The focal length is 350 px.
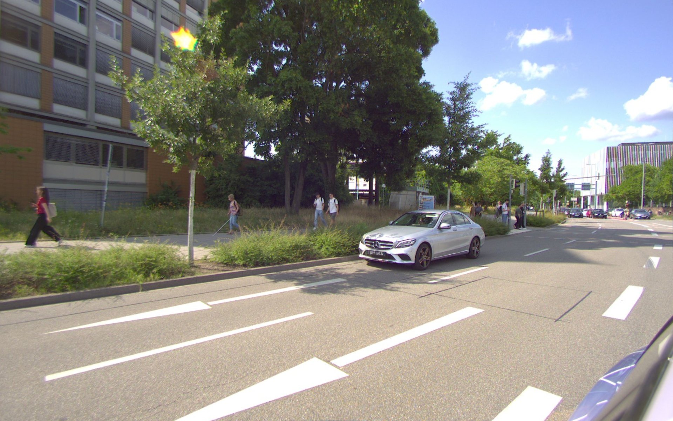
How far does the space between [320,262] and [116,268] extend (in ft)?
14.9

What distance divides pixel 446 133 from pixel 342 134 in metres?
6.86

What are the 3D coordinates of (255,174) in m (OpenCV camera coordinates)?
(-6.93, -2.82, 31.47)

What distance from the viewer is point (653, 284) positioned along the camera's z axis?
689 cm

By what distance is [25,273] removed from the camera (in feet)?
19.1

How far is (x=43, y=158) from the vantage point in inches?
713

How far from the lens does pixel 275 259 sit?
8.53m

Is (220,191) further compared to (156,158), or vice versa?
(220,191)

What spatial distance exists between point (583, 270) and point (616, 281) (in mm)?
1118

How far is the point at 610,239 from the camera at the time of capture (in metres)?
16.4

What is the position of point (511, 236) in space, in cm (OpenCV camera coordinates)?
(927, 147, 1797)

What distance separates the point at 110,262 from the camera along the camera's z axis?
6.26 meters

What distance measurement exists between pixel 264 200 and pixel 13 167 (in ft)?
55.1

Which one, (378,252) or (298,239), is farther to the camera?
(298,239)

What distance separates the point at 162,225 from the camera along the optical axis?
46.0 ft

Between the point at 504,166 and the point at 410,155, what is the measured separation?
105ft

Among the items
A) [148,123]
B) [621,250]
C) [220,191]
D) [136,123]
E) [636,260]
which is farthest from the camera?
[220,191]

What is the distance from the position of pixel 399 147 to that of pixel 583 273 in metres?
16.8

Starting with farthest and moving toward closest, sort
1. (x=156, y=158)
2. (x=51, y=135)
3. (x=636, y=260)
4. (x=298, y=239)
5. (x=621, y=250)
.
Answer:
1. (x=156, y=158)
2. (x=51, y=135)
3. (x=621, y=250)
4. (x=636, y=260)
5. (x=298, y=239)

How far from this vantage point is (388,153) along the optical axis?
797 inches

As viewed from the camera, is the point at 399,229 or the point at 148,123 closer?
the point at 148,123

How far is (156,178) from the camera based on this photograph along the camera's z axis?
23.6 m

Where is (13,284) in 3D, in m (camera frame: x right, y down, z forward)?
(-5.21, 1.23, 5.70)
